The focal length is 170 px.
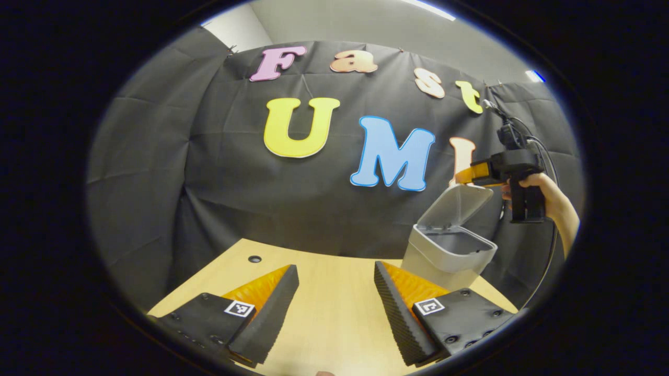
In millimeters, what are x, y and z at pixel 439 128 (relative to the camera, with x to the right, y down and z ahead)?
(407, -288, 532)

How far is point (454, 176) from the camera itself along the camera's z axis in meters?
0.54

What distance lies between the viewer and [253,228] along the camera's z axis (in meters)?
0.68

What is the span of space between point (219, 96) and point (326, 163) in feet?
2.27

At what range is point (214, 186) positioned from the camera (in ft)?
2.10

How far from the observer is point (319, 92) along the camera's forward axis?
0.55 metres

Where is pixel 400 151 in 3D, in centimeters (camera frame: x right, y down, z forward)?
(23.7, -17.4, 58.0)

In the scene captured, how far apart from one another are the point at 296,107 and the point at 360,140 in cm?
29.3

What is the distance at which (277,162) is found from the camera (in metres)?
0.61

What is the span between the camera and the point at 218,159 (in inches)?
24.09

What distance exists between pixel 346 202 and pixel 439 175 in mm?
399

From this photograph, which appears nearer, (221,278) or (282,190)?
(221,278)

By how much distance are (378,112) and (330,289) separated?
0.73m

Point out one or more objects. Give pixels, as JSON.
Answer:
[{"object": "desk", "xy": [334, 324]}, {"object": "bin", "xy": [450, 250]}]

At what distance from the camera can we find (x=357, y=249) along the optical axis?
0.69 m

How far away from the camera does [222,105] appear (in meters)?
0.56
